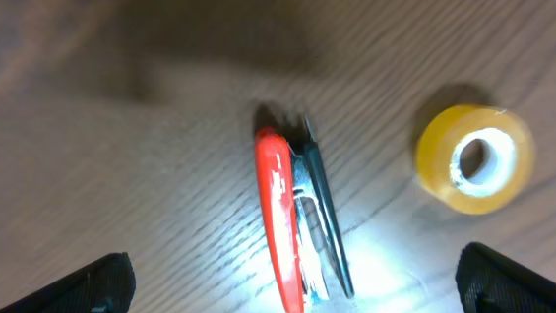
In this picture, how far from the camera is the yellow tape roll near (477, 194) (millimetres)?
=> 166 mm
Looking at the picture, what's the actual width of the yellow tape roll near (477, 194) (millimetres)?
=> 59 mm
